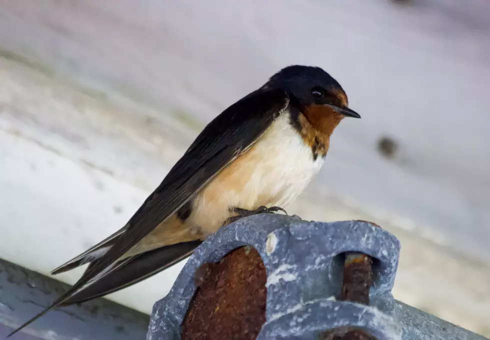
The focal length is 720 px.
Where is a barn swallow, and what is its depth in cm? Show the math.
Position in the image: (220, 180)
Endpoints: (13, 333), (338, 85)
Size in pixels = sqrt((338 - 13)**2 + (333 - 85)**2) = 409 px
True size ~ 17.3 cm
Distance from the camera = focal length * true size / size in pixels = 720 * 17.3 / 409 = 30.5 cm
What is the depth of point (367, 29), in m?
0.32
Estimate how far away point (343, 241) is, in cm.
21.3
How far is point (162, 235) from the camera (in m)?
0.32
